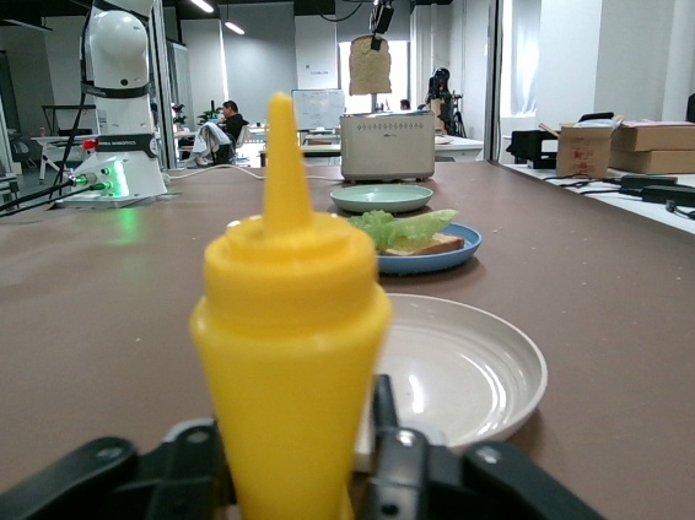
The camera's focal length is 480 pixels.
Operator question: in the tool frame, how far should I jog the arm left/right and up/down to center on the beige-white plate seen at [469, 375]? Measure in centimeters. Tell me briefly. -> The gripper should go 9.1 cm right and 5.4 cm down.
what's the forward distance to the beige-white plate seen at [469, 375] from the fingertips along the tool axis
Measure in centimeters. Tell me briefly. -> 13.9 cm in the pointing direction.
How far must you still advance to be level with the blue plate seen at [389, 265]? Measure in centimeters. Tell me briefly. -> 34.8 cm from the fingertips.
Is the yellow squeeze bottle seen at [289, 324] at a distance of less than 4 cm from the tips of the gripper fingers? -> no
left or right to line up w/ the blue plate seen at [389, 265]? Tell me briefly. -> Right!
